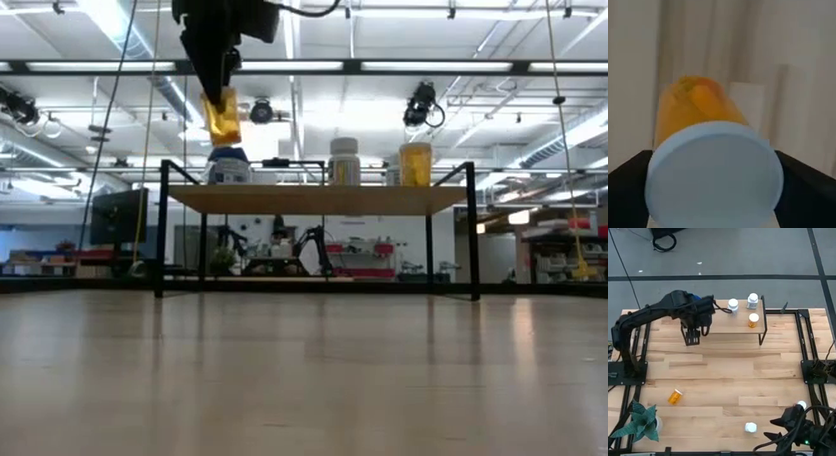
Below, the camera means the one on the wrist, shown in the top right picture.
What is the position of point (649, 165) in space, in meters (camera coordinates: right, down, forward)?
(-0.023, 0.016, 0.085)

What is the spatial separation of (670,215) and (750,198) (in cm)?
2.6

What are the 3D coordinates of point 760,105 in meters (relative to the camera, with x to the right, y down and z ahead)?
(0.045, -0.010, 0.344)

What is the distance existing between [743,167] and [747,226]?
2.4cm

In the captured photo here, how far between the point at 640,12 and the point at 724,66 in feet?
0.53

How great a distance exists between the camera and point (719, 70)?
336mm

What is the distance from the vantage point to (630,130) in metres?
0.20

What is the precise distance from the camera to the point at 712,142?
83 millimetres

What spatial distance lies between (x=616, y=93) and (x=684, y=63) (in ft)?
0.49

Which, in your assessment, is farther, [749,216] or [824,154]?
[824,154]

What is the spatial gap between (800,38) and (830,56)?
3.9cm

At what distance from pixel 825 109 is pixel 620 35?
0.25 m

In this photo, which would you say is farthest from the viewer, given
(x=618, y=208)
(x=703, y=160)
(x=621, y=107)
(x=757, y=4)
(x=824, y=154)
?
(x=824, y=154)

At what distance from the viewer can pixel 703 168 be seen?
85mm

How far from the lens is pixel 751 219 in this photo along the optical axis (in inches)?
3.75

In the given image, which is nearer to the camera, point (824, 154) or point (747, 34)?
point (747, 34)

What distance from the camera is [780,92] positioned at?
33.9 centimetres

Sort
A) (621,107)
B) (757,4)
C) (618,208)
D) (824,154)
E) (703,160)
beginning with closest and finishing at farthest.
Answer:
1. (618,208)
2. (703,160)
3. (621,107)
4. (757,4)
5. (824,154)

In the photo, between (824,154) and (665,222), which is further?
(824,154)

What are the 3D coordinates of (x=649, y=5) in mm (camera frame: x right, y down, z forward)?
(-48, -72, 182)

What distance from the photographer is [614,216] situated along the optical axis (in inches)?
2.36

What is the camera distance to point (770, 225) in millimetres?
379

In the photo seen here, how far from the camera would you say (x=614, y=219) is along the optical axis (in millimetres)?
60
